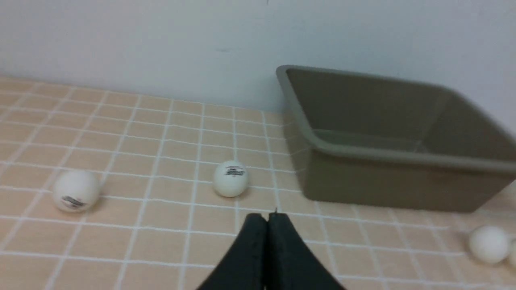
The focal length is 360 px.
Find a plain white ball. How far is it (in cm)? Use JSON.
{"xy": [488, 243], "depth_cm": 39.4}
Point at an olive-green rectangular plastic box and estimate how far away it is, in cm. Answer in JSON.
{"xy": [404, 140], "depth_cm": 59.9}
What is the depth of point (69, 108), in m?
0.493
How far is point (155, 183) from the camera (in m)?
0.397
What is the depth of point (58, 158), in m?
0.400
